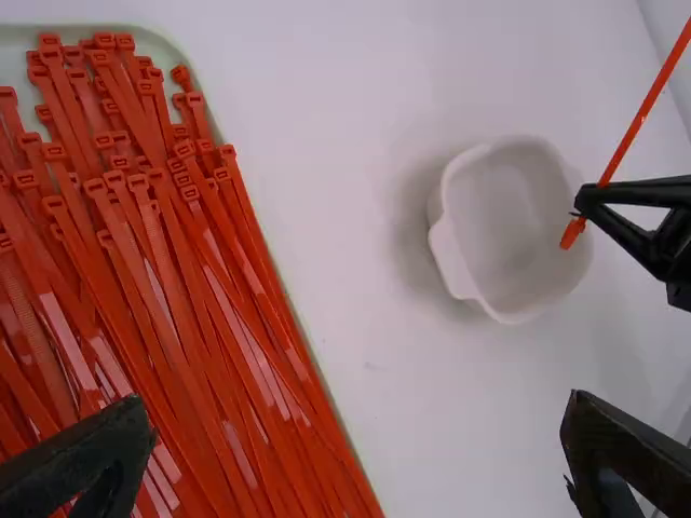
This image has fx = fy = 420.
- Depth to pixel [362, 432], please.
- 11.0 in
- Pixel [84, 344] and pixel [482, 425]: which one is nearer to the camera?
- pixel [84, 344]
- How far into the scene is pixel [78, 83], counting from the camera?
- 8.5 in
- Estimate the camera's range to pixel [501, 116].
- 17.4 in
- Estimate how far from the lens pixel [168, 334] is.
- 8.5 in
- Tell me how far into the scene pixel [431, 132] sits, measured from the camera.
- 14.8 in
